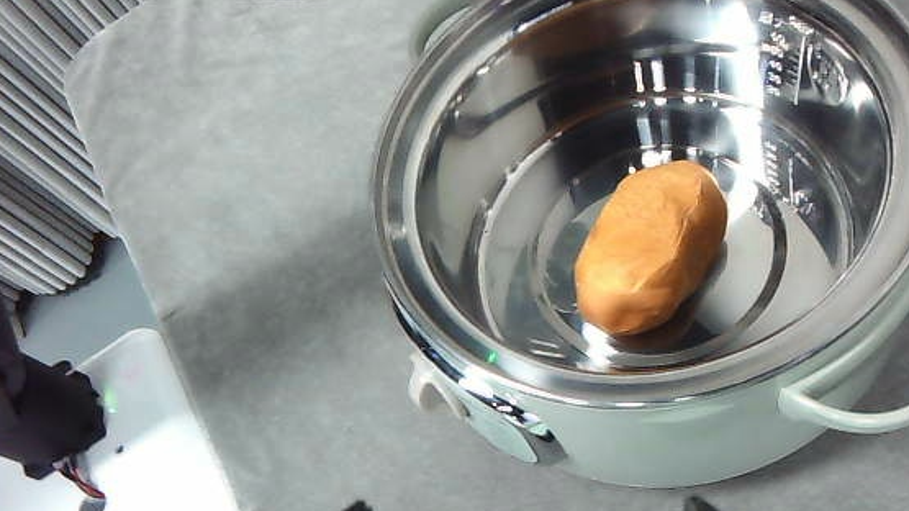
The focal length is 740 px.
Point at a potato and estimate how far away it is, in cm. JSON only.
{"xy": [654, 241], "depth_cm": 33.0}
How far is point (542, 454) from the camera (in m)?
0.333
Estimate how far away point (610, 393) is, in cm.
27.5
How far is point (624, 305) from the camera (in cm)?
33.5
